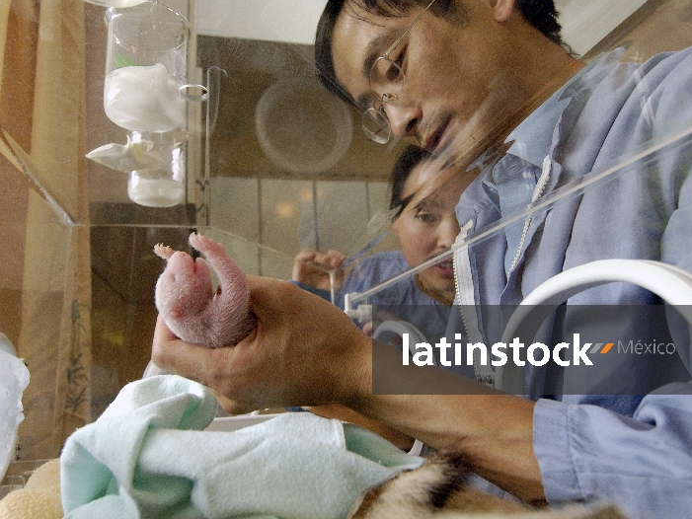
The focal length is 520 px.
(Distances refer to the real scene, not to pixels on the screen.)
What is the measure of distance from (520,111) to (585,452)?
1.24 feet

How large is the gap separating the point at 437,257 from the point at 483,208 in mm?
79

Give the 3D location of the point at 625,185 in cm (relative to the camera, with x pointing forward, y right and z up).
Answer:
(48, 25, 7)

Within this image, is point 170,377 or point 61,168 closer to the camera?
point 170,377

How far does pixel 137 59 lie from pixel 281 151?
20 cm

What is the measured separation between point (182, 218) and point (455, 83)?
368mm

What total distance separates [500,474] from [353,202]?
37cm

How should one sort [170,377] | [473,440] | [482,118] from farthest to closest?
[482,118] > [170,377] > [473,440]

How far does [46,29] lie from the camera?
571 millimetres

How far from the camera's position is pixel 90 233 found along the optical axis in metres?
0.64

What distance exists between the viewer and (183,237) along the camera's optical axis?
60 cm

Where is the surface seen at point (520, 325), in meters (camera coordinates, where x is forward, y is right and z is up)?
(0.49, 0.16, -0.06)

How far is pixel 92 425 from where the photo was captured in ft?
1.37

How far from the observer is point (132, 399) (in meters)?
0.49

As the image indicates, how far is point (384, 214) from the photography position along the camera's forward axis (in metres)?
0.67

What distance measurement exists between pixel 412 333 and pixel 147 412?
257mm

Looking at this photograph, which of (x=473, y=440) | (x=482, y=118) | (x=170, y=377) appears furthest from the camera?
(x=482, y=118)

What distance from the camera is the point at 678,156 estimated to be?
0.44 metres

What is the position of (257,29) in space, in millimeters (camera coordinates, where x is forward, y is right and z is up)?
(626, -110, 285)

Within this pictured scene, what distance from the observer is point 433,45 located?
57 centimetres

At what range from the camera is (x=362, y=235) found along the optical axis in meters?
0.67

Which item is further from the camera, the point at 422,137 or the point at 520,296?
the point at 422,137

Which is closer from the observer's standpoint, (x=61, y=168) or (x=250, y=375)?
(x=250, y=375)
